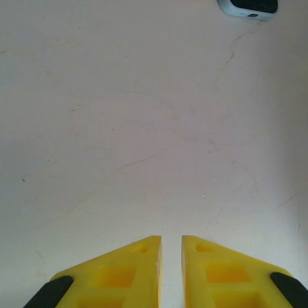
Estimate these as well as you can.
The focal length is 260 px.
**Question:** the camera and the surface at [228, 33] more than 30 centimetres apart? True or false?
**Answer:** False

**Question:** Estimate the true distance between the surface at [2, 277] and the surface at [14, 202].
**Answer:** 3.7 centimetres

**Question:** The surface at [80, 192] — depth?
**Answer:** 14.9 centimetres

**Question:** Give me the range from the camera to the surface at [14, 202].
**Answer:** 13.3 centimetres

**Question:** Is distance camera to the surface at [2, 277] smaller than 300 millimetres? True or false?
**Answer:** True

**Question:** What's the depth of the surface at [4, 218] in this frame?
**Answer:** 13.0 centimetres

